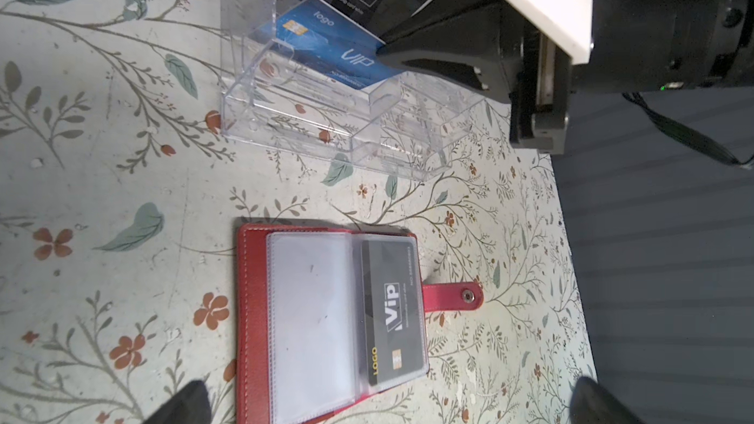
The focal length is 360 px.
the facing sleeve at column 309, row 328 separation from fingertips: 12.2 centimetres
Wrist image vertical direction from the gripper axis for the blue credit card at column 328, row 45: Up
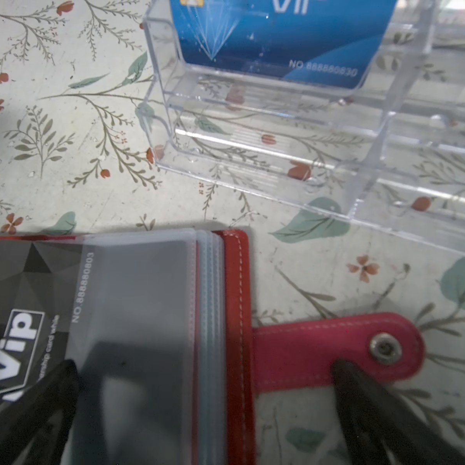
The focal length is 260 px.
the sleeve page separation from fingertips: 3.4 centimetres
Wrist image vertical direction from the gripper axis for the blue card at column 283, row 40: Up
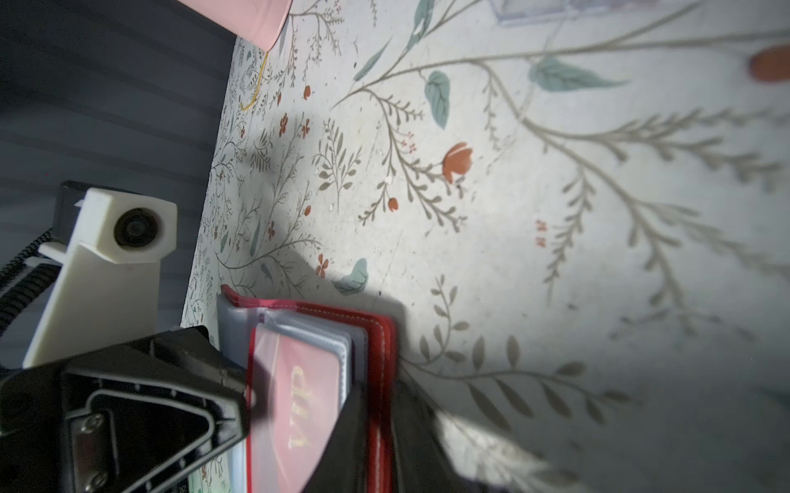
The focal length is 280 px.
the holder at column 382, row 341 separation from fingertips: 2.0 centimetres
